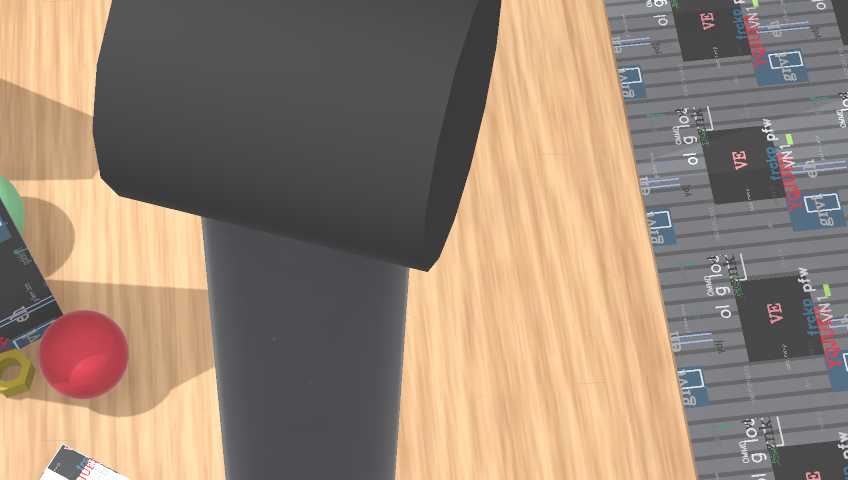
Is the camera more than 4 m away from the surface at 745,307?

no

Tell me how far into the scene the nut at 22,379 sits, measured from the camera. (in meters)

1.003

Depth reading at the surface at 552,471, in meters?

0.985

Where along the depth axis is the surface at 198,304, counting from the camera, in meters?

1.040

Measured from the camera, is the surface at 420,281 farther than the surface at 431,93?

yes

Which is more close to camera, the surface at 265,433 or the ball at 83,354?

surface at 265,433

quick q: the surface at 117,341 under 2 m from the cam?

yes

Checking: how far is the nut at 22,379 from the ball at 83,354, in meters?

0.062

